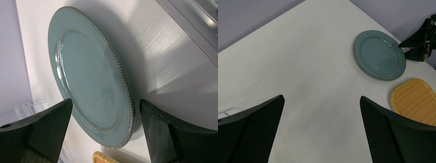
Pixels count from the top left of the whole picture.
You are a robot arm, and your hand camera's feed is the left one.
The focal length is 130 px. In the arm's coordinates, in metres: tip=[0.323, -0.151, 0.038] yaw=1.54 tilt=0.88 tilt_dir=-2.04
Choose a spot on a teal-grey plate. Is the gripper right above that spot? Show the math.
Teal-grey plate: pixel (92, 84)
Going straight down, the gripper lands at: (117, 92)
Offset right in the picture ≈ -0.057 m
Offset up in the picture ≈ -0.017 m, ignoring height (the point only appears above the landing spot because of the viewpoint)
Picture right, in the arm's axes = (cos(yaw), sin(yaw)) = (cos(1.54), sin(1.54)) = (0.031, 1.000)
Picture up, in the arm's axes = (-sin(yaw), cos(yaw)) = (-1.000, 0.031)
Move = offset right × picture right + offset up × picture up = -0.057 × (0.031, 1.000) + (-0.017) × (-1.000, 0.031) = (0.015, -0.058) m
Target = tip + move = (0.323, -0.151) + (0.015, -0.058) = (0.338, -0.209) m
Distance to move = √(0.015² + (-0.058)²) = 0.060 m
Lined up (within 0.02 m)? 0.060 ≥ 0.02, so no
